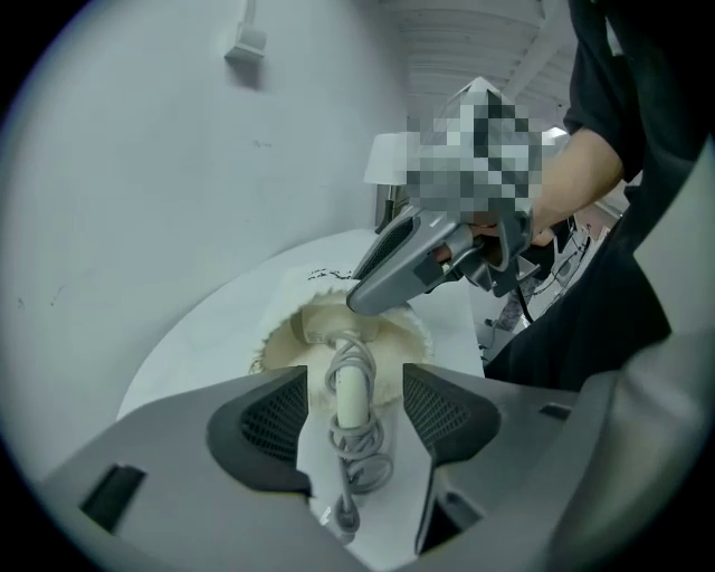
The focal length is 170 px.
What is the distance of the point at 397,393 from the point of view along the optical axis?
0.169 m

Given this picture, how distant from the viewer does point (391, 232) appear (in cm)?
15.2

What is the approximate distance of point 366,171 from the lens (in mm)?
523

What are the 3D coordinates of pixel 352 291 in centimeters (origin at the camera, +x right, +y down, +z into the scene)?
(-0.5, 0.5, 14.3)

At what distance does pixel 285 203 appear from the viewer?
18.10 inches

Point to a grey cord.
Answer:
(358,447)

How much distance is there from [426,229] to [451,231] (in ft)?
0.062

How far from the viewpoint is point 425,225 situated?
12.0 centimetres

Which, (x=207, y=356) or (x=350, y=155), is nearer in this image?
(x=207, y=356)

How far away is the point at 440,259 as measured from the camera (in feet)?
0.391

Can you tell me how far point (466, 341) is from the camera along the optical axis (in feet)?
0.835

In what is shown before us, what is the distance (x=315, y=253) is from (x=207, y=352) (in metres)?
0.378

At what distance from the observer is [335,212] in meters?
0.721

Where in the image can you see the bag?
[294,343]

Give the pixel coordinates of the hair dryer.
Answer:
(350, 404)

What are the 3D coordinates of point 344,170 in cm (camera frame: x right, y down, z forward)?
(-6.3, -53.0, 68.3)

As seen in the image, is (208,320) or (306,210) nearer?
(208,320)

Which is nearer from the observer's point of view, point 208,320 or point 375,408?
point 375,408

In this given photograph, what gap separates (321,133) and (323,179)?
0.172 meters

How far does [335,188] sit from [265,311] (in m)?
0.606
